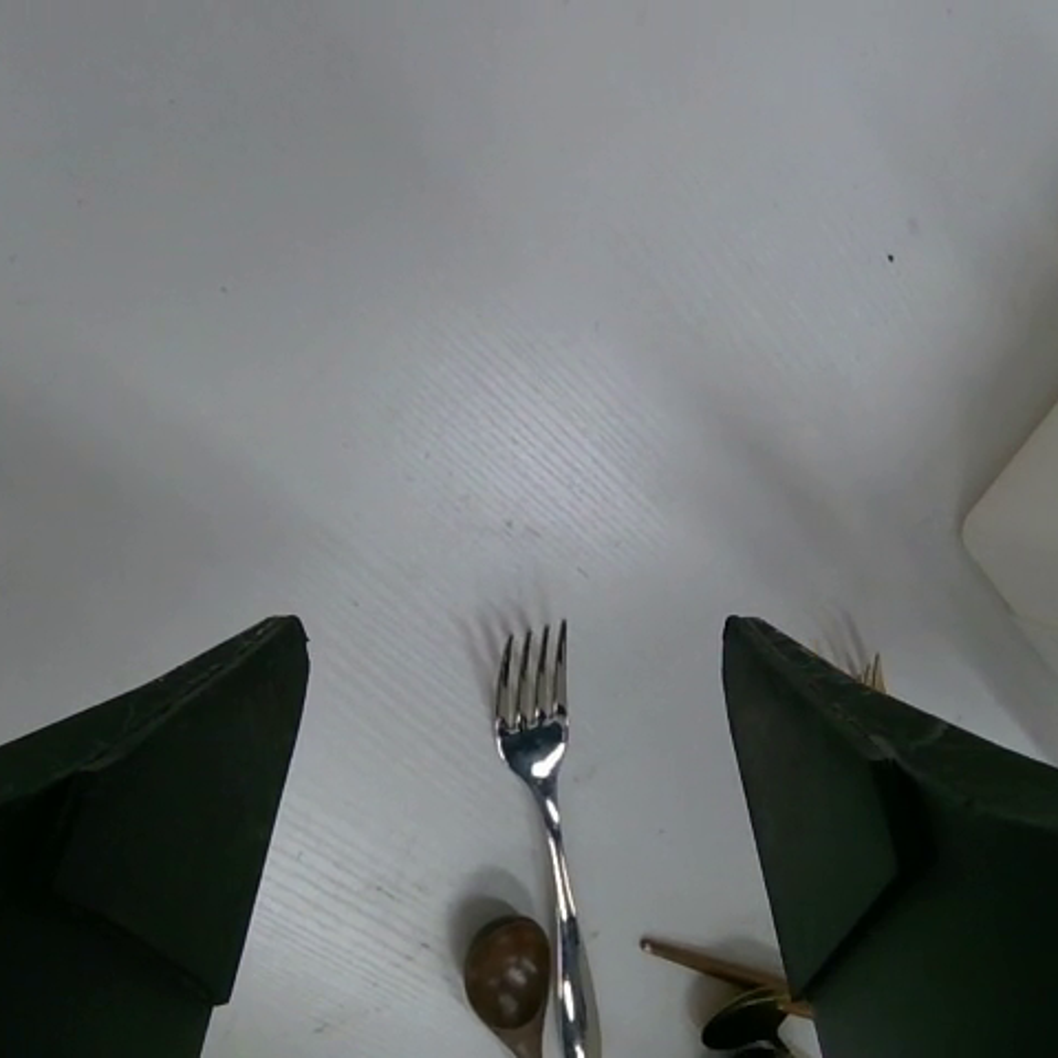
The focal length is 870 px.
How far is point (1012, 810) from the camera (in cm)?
6.5
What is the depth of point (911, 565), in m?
0.350
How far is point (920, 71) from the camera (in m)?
0.317
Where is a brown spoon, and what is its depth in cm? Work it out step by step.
Location: (508, 957)
Opposite edges: (466, 986), (549, 986)
Apparent size = 549 - 466 = 83 px
Real size ~ 2.9 cm
Distance from the camera = focal length * real size / apparent size = 870 * 2.9 / 83 = 30.4 cm
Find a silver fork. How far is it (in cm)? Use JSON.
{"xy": [532, 721], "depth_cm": 29.7}
